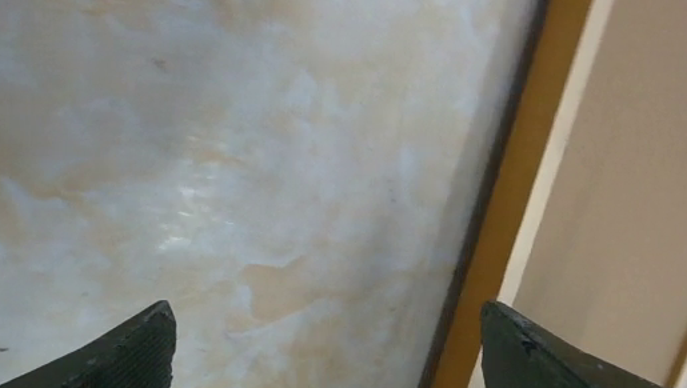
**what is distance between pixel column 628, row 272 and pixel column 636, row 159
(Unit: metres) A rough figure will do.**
0.09 m.

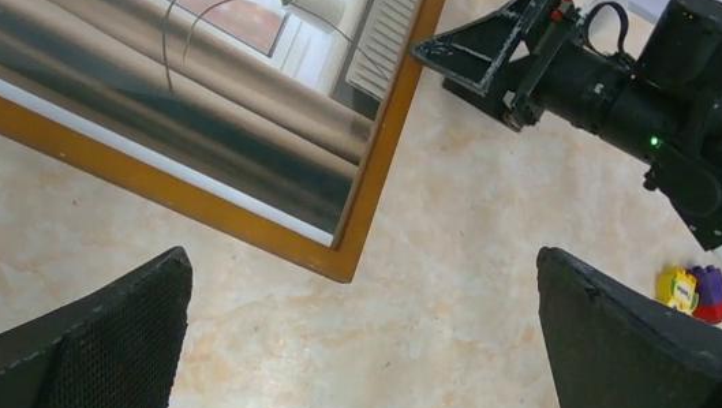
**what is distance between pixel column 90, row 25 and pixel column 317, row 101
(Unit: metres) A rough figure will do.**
0.18 m.

